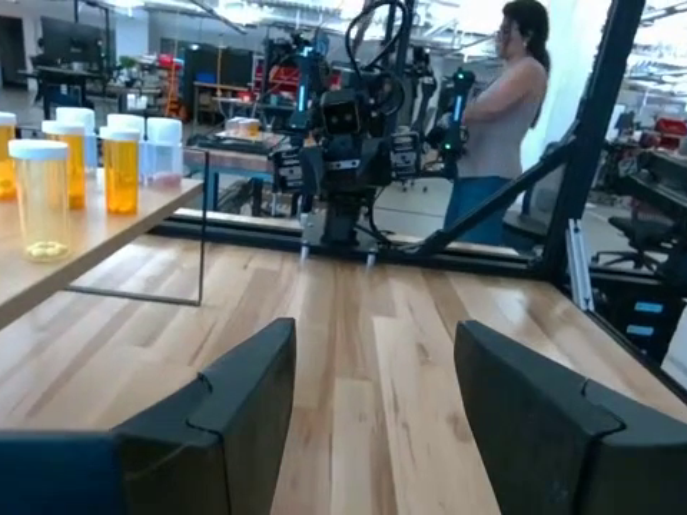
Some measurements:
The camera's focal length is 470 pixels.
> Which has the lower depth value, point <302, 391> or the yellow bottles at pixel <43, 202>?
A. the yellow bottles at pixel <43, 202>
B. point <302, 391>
A
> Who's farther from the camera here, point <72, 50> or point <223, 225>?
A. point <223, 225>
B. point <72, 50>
B
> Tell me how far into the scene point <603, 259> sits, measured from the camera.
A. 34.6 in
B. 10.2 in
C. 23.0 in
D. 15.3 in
A
